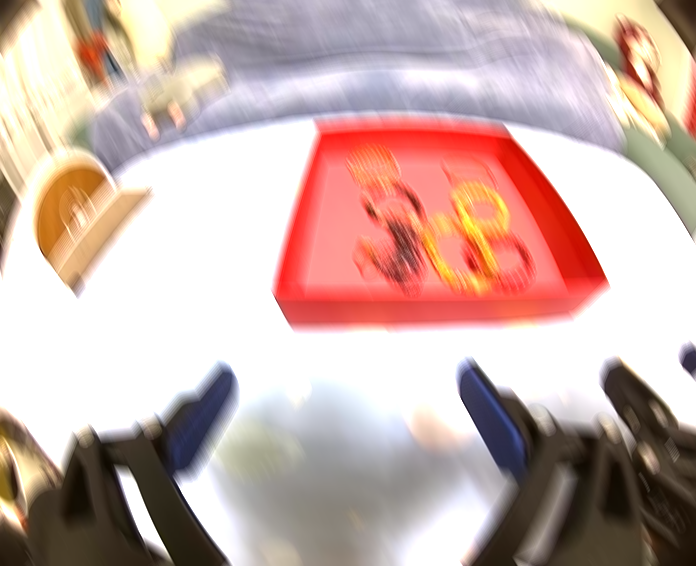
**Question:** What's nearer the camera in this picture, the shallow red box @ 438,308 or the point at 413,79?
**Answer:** The shallow red box @ 438,308

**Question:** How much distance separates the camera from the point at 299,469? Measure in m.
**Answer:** Approximately 0.144 m

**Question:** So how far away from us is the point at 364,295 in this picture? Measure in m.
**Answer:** Approximately 0.155 m

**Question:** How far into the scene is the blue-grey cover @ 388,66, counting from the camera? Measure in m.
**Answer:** Approximately 0.778 m

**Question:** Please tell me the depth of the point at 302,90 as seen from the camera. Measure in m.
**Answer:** Approximately 0.718 m

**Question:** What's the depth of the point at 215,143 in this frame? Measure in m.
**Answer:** Approximately 0.428 m

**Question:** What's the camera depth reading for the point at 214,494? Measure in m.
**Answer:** Approximately 0.132 m

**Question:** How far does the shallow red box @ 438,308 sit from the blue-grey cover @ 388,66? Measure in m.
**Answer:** Approximately 1.018 m

